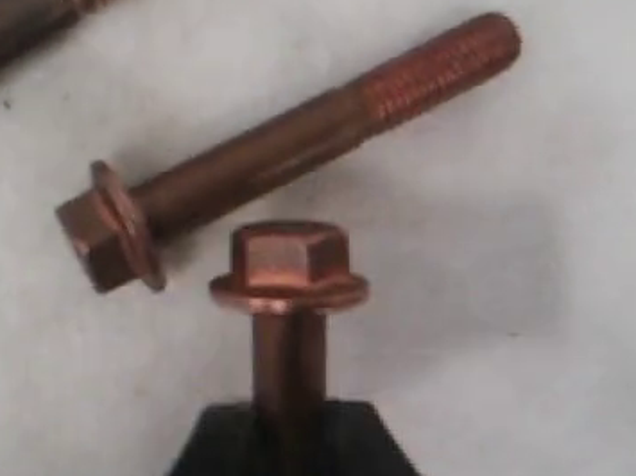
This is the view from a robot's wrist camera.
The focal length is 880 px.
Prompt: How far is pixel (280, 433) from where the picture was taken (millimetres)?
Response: about 105 millimetres

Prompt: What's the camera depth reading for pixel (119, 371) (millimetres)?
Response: about 123 millimetres

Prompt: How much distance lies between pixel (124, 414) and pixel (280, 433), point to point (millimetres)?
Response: about 30 millimetres

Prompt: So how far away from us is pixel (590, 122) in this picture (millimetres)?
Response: about 136 millimetres

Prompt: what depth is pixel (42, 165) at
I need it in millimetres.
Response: about 118 millimetres

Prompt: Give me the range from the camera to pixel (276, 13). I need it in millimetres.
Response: about 123 millimetres

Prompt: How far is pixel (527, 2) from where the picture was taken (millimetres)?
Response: about 131 millimetres

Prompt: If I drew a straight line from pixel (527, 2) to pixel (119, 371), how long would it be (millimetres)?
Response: about 79 millimetres

